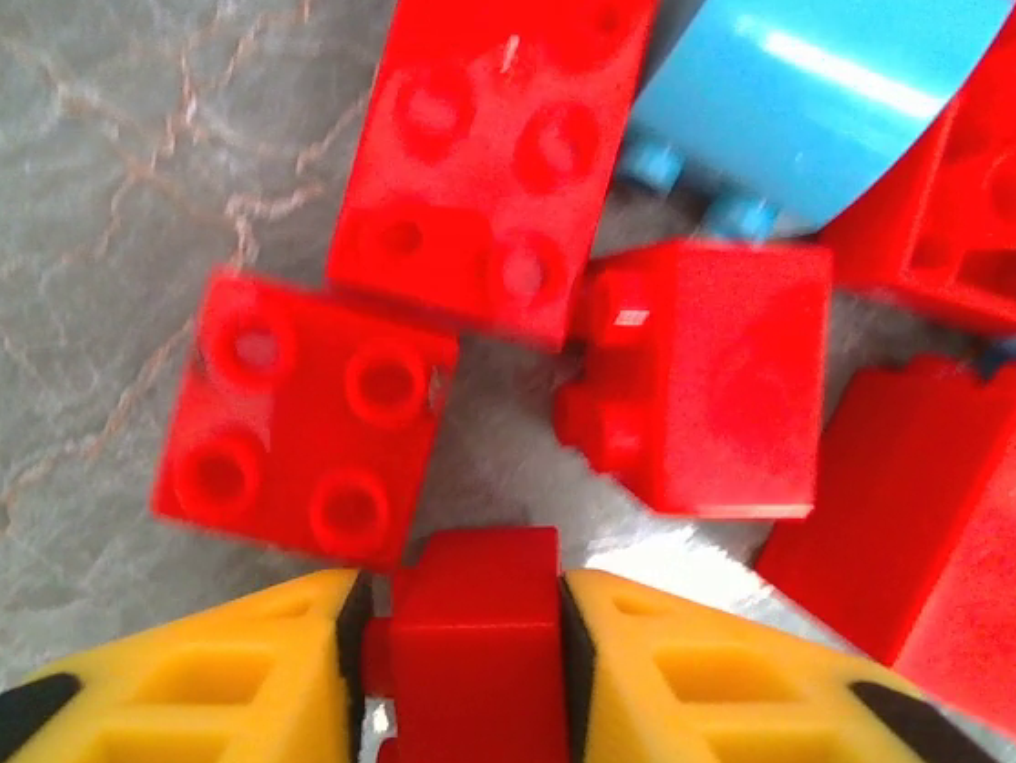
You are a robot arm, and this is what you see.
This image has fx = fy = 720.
Width across the red four-stud brick near (307,418), please. I need it in cm.
3.0

Where along the depth axis is the longer red brick near (497,99), counting from the camera (cm)?
8.7

At what distance from the camera does the small red lego near (469,621) appear (cm)?
7.5

What's the range from the camera to the red four-stud brick near (307,418) (cm)?
8.6

